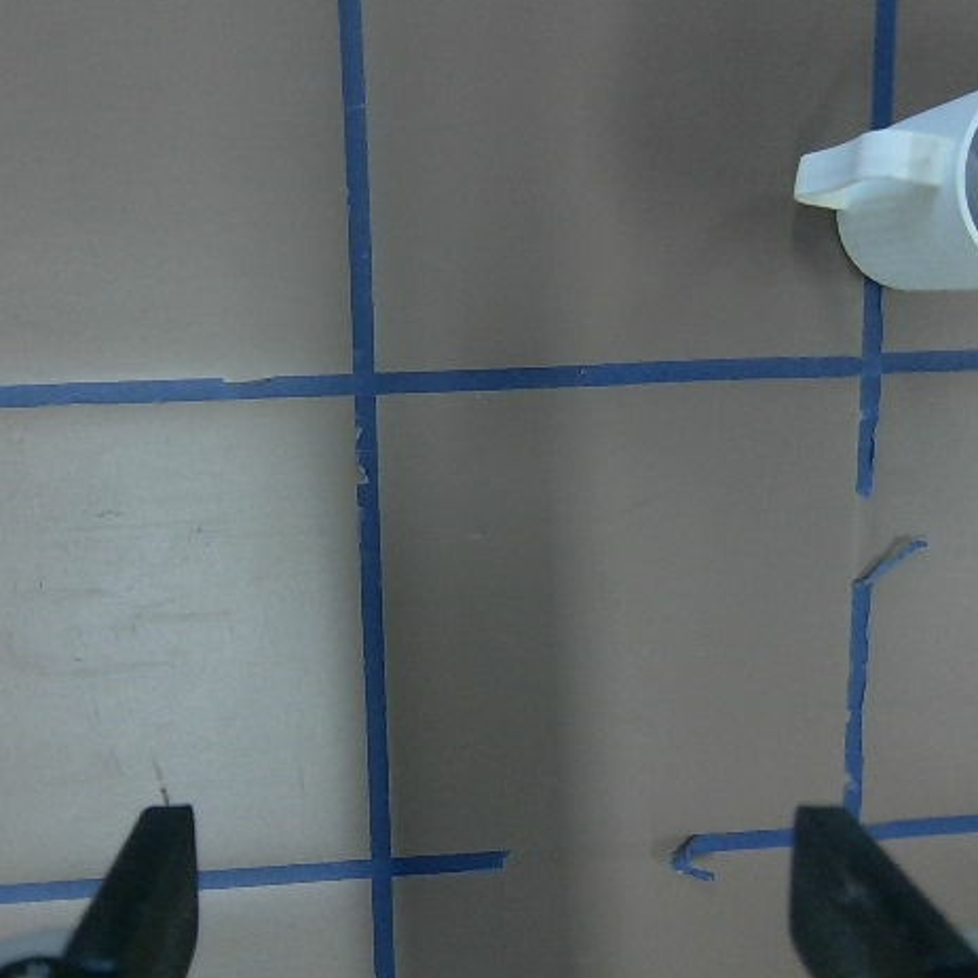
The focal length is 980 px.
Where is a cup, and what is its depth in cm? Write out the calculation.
Position in the image: (951, 199)
Edges: (937, 106), (937, 288)
Size in pixels = 288 - 106 = 182 px
True size ~ 7.2 cm
Distance from the camera = focal length * true size / size in pixels = 980 * 7.2 / 182 = 38.8 cm
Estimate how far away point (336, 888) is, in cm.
48.2
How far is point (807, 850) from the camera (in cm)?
14.0
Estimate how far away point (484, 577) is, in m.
0.464
